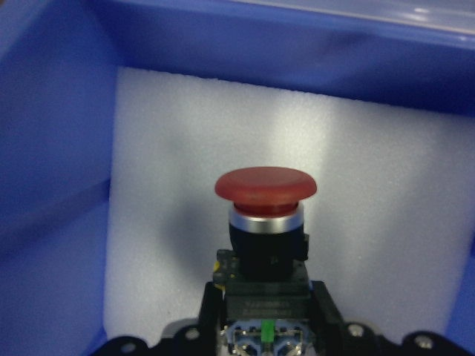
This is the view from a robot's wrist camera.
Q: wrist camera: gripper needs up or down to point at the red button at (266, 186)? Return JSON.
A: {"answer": "up"}
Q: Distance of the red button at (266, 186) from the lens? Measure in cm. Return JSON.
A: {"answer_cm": 12.9}
